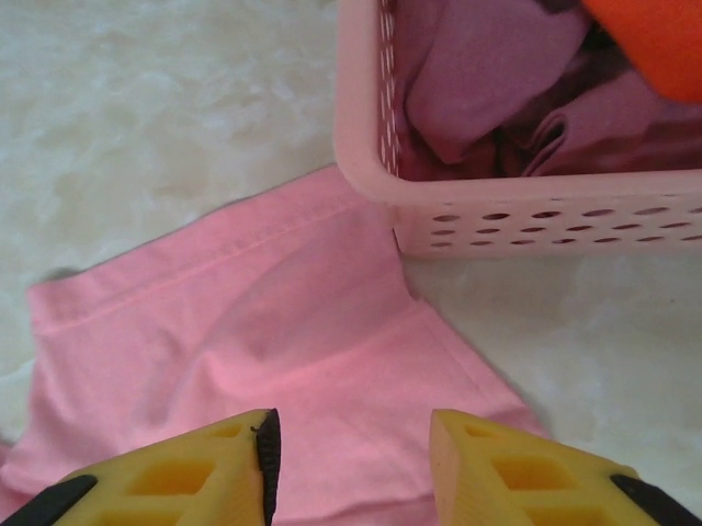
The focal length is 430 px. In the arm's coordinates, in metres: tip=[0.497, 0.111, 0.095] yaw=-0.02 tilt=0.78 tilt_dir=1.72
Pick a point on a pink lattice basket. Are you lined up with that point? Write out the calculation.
Pink lattice basket: pixel (527, 214)
Going straight down, the gripper lands at: (386, 420)
Error right in the image ≈ 0.049 m
Error up in the image ≈ 0.058 m
Image right, in the arm's axes = (cos(yaw), sin(yaw)) = (cos(-0.02), sin(-0.02)) = (1.000, -0.020)
Image up, in the arm's axes = (-sin(yaw), cos(yaw)) = (0.020, 1.000)
Move = error right * image right + error up * image up = 0.049 * (1.000, -0.020) + 0.058 * (0.020, 1.000) = (0.050, 0.057) m
New position = tip + move = (0.497, 0.111) + (0.050, 0.057) = (0.547, 0.168) m
Distance to move = sqrt(0.050^2 + 0.057^2) = 0.076 m
Lined up (within 0.02 m)? 0.076 >= 0.02, so no
